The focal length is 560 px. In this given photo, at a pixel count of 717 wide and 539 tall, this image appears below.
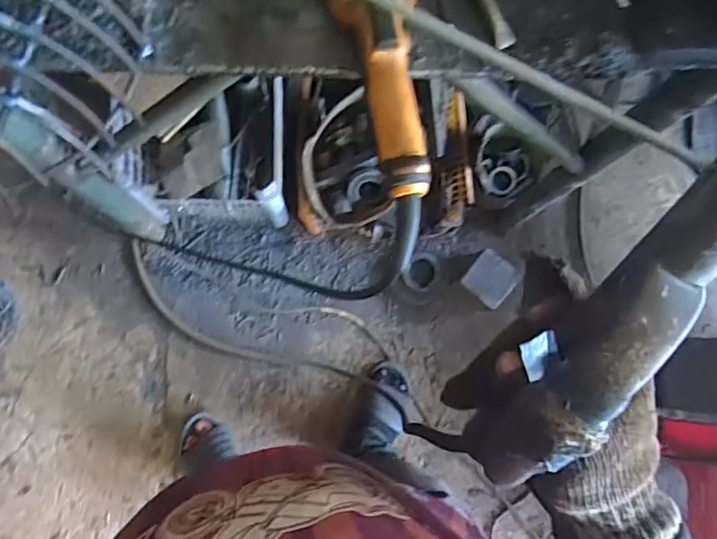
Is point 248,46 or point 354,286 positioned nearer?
point 248,46

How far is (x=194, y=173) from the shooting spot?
1128 millimetres

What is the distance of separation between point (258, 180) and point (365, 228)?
252 mm

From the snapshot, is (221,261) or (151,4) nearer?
(151,4)

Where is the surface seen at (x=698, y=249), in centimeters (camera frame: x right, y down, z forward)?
(12.4, -0.7, 20.5)

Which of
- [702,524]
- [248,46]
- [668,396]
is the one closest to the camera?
[248,46]

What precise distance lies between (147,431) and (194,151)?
609mm

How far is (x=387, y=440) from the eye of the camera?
3.637 feet

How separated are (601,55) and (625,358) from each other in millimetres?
261

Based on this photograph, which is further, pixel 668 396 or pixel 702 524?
pixel 668 396

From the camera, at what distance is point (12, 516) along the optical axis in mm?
1159

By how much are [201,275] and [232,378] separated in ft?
0.789

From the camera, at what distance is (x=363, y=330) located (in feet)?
4.079

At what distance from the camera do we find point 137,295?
1233 millimetres

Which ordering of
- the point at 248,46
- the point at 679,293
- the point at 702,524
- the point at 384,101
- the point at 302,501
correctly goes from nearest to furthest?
the point at 679,293
the point at 302,501
the point at 384,101
the point at 248,46
the point at 702,524

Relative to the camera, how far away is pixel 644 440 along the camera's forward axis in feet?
0.899

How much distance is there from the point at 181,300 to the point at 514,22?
1.004 m

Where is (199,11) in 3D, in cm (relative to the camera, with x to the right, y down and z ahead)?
(-11.5, -18.5, 40.3)

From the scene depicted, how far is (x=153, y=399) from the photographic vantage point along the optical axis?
3.985 feet

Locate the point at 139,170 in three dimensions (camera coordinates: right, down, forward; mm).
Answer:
(-437, -198, 1117)

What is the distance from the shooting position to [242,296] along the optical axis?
4.086ft

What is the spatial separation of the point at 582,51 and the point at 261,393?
1.015 metres

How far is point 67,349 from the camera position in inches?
47.71
